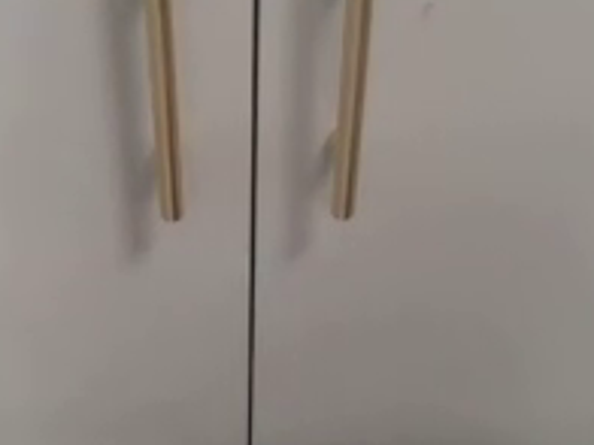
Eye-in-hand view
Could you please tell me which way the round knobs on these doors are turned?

They're long bars, not round knobs

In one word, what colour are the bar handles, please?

Gold

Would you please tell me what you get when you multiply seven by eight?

Seven multiplied by eight is fifty-six.

I'm wondering how far the cabinet doors at column 250, row 225 is from the surface at column 322, row 273. (Unit: cm) Format: JSON

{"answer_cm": 4.9}

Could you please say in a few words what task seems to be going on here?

Possibly opening a cabinet

In this photo, does the cabinet doors at column 250, row 225 lie less than 20 centimeters from the point the shot was taken from? Format: JSON

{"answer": false}

